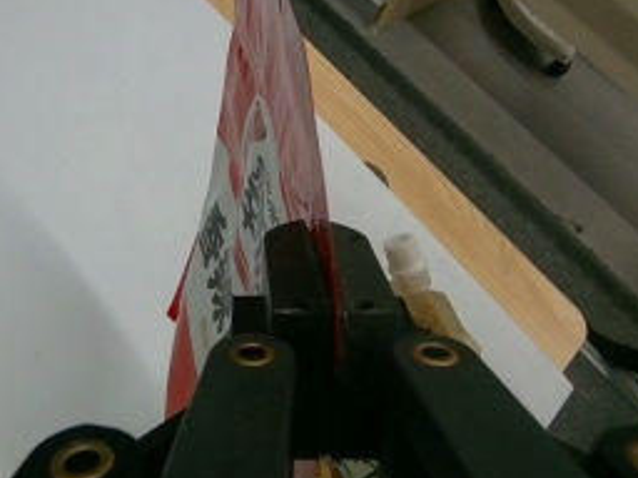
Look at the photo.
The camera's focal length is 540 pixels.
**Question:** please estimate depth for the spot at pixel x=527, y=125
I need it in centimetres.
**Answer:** 166

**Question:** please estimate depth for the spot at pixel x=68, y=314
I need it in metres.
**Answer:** 0.35

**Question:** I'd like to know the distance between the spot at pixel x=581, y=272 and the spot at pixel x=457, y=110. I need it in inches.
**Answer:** 22

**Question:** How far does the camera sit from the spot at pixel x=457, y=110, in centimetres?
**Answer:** 159

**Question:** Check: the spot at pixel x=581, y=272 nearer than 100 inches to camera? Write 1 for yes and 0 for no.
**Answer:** 1

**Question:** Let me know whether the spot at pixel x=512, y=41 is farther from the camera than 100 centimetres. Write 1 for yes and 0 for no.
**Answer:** 1

